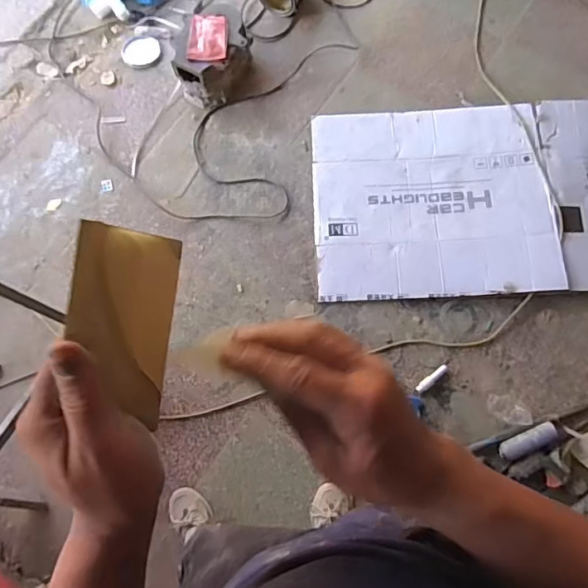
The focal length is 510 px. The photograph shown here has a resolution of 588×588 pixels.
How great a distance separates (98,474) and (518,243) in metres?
1.540

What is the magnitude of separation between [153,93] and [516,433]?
1637mm

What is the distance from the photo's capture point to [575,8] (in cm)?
189.5

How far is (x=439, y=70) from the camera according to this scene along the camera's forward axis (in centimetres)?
184.2

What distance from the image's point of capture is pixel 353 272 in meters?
1.605

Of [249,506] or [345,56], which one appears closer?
[249,506]

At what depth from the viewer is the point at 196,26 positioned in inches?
66.20

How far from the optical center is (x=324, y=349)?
1.102 ft

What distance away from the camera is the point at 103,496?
11.65 inches

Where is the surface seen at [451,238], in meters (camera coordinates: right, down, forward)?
(0.503, -0.175, 1.619)

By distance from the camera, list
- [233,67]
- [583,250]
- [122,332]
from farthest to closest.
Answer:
[233,67]
[583,250]
[122,332]

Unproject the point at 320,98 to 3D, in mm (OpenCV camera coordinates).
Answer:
(92, -690, 1791)

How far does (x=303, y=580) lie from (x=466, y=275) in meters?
1.360

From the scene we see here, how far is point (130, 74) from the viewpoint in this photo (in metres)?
1.864

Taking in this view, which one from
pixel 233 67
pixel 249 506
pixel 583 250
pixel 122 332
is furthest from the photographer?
pixel 233 67

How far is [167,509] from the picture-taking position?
1.419 meters

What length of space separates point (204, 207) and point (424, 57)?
3.209ft

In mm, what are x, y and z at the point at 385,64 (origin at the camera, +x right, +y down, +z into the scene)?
(330, -830, 1834)

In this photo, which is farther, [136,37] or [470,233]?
[136,37]

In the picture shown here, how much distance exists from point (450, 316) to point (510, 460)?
443mm

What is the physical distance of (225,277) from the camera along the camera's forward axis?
1.617 m

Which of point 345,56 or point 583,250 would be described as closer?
point 583,250

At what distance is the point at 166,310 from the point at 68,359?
0.265ft
